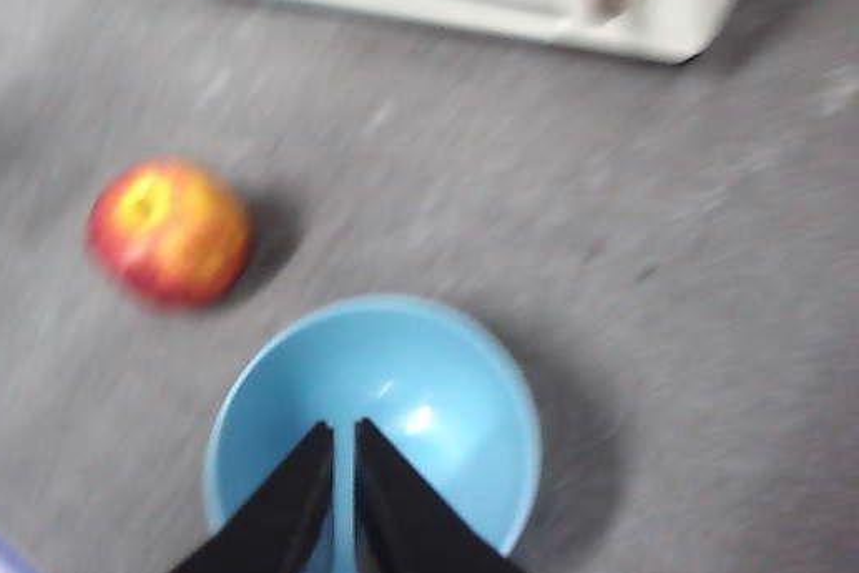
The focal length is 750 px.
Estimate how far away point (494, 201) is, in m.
0.367
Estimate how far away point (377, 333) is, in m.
0.301
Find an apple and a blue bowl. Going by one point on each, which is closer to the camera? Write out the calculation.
Apple: at (170, 231), depth ≈ 34.9 cm
Blue bowl: at (436, 440), depth ≈ 30.9 cm
Comparison: 30.9 < 34.9
Closer: blue bowl
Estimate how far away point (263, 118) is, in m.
0.453
